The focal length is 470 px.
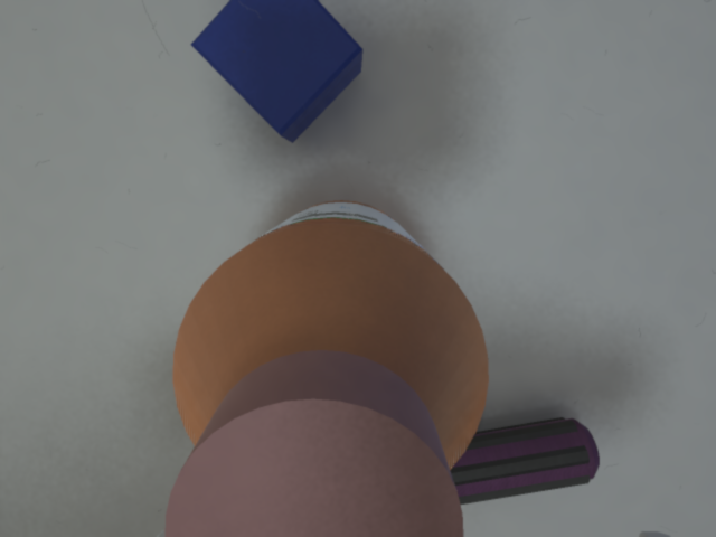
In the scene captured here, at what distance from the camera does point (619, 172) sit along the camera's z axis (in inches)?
6.36

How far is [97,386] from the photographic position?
0.174m

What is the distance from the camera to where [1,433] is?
0.581 feet

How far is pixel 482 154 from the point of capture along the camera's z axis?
160mm

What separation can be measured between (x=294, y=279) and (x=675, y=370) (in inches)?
6.65

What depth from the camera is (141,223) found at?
16.3 cm

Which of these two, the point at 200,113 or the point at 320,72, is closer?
the point at 320,72

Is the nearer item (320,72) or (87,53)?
(320,72)

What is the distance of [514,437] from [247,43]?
150 mm

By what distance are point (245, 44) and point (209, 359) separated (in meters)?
0.092

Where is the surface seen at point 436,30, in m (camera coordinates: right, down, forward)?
(0.025, -0.077, 0.153)

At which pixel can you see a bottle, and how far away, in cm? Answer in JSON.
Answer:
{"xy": [322, 405], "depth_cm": 4.5}

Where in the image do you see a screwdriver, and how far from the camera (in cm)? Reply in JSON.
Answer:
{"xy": [526, 460], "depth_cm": 15.8}

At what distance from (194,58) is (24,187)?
0.239ft

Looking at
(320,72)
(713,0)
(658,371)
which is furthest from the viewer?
(658,371)

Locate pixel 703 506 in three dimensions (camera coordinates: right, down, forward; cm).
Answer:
(13.6, 9.3, 18.6)

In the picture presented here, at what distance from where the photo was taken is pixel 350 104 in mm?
156

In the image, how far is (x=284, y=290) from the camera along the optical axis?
69 millimetres

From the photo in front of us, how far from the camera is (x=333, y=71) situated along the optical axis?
127 millimetres

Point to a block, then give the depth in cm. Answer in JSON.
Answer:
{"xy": [282, 58], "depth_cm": 12.6}
